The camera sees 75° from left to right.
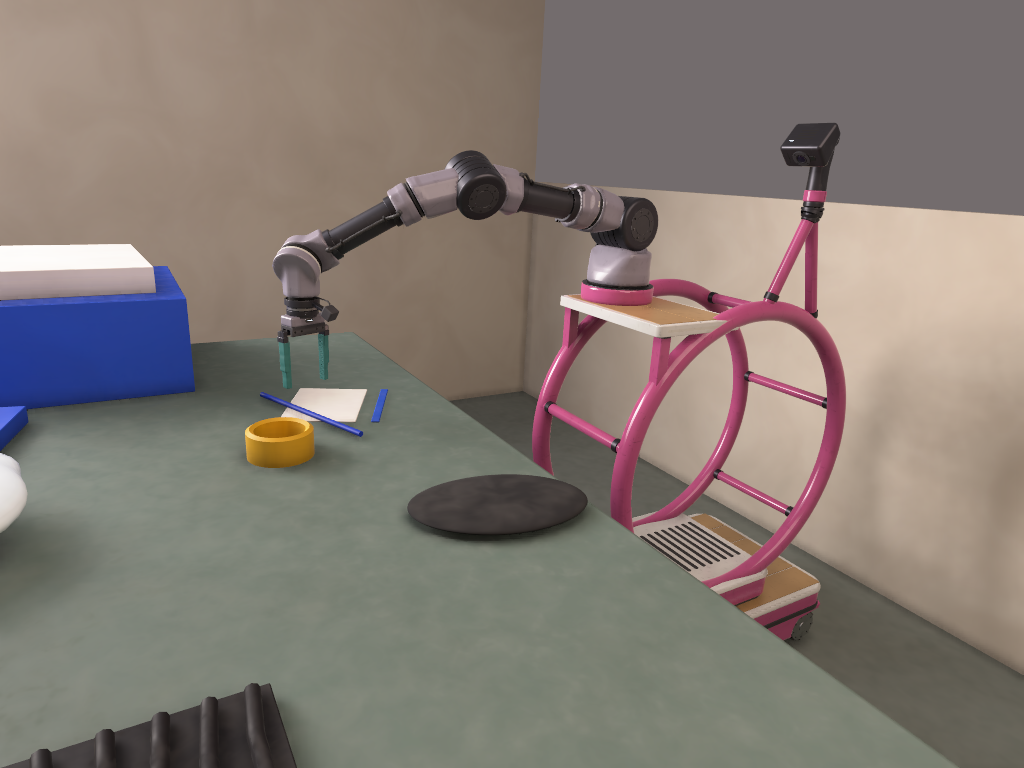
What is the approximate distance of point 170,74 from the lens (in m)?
2.807

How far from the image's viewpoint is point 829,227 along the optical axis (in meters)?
2.281

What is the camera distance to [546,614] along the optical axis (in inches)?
33.07

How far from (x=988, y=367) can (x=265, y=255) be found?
9.489 ft

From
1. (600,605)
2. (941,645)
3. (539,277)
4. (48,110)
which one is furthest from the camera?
(539,277)

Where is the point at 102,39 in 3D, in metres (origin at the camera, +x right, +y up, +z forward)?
(-1.622, 1.365, 2.662)

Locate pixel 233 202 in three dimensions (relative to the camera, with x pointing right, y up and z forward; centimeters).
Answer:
(-127.0, 82.8, 306.5)

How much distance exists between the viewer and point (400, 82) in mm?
3285

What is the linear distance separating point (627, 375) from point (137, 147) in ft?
7.831

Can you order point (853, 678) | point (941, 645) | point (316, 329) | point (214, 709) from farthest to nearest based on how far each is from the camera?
point (941, 645) → point (853, 678) → point (316, 329) → point (214, 709)

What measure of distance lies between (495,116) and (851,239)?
2.054 m

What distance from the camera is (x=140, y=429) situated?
1338mm

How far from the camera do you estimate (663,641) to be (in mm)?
802

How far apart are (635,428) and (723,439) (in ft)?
2.733

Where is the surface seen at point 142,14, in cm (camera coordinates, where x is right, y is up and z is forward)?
(-148.6, 148.6, 270.4)

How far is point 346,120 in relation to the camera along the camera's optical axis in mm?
3209

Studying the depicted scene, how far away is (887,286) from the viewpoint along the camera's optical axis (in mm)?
2131

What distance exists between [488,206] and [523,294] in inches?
103.16

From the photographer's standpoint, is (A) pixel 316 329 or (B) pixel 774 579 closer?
(A) pixel 316 329

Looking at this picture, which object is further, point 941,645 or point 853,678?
point 941,645

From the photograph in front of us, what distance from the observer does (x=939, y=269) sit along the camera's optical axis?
1.991 meters

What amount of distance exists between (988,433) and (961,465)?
0.127m

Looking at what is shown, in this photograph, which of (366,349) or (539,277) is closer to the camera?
(366,349)
